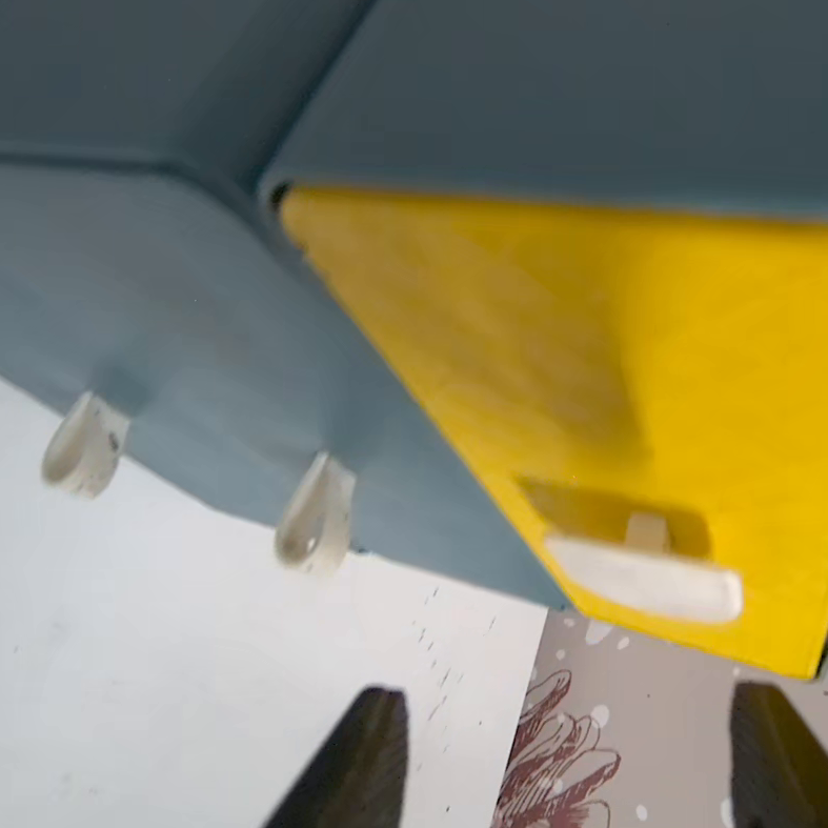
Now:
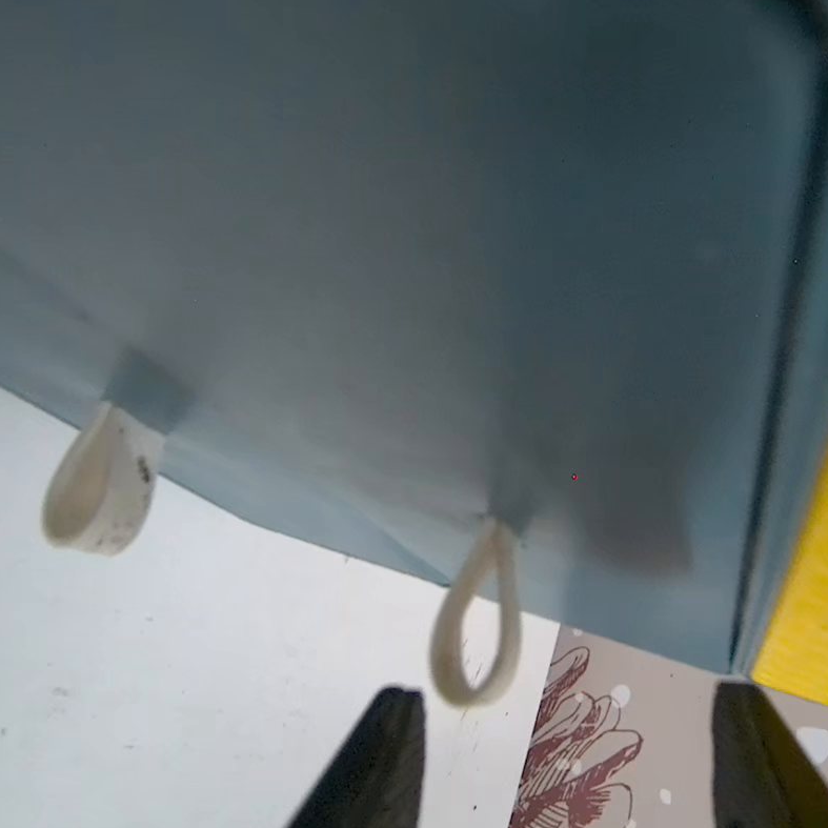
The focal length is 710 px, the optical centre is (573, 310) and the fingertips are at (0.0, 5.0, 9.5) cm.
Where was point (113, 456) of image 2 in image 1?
[90, 428]
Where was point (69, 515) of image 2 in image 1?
[59, 468]
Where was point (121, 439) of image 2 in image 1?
[97, 418]
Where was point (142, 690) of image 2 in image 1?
[122, 637]
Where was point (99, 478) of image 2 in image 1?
[80, 442]
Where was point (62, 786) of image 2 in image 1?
[58, 705]
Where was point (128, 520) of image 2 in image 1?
[101, 474]
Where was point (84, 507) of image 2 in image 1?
[69, 462]
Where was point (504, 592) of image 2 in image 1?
[330, 496]
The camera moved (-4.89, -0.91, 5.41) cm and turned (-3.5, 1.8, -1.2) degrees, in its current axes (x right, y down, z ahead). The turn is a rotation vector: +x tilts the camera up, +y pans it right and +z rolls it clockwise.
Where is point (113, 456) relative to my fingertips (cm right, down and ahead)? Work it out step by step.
In image 1: (90, 428)
Lens distortion: small
With the camera's turn undone = (90, 428) rotated by (3.5, -1.8, 1.2) degrees = (59, 375)
Shift in y = 375 - 456 = -81 px
Pixels from centre = 375 - 310 = 65 px
Depth = (focal length * move down - pixels from centre * move ahead) / shift = (710 * (-0.91) - 65 * 5.41) / (-81) = (-646.1 - 351.65) / (-81) = -997.75 / (-81) = 12.3 cm
Right of the camera = (x - centre x) * depth / focal length = (113 - 573) * 12.3 / 710 = -8.0 cm
Down from the camera = (y - centre y) * depth / focal length = (456 - 310) * 12.3 / 710 = 2.5 cm
Offset = (right, down, depth) - fingertips = (-8.0, 2.5, 12.3) - (0.0, 5.0, 9.5) = (-8.0, -2.5, 2.8) cm
Would closing now pinch that exact spot? no
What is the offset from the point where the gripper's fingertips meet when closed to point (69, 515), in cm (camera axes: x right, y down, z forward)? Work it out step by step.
In image 1: (59, 468)
Lens distortion: small
With the camera's turn undone = (59, 468) rotated by (3.5, -1.8, 1.2) degrees = (28, 415)
Shift in y = 415 - 515 = -100 px
Pixels from centre = 415 - 310 = 105 px
Depth = (focal length * move down - pixels from centre * move ahead) / shift = (710 * (-0.91) - 105 * 5.41) / (-100) = (-646.1 - 568.05) / (-100) = -1214.15 / (-100) = 12.1 cm
Right of the camera ≈ -8.6 cm
Down from the camera ≈ 3.3 cm
Offset = (right, down, depth) - fingertips = (-8.6, 3.3, 12.1) - (0.0, 5.0, 9.5) = (-8.6, -1.7, 2.6) cm
Would closing now pinch that exact spot? no
